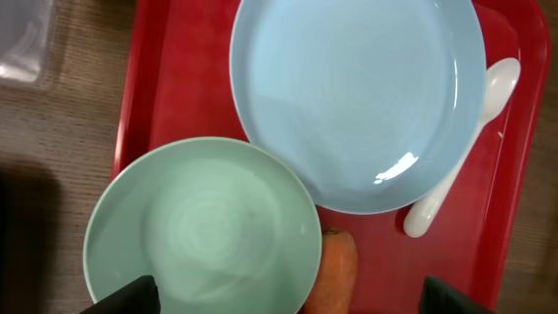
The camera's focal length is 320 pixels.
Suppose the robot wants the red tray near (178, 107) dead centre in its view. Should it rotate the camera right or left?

Left

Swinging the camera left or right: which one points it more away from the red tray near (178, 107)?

Right

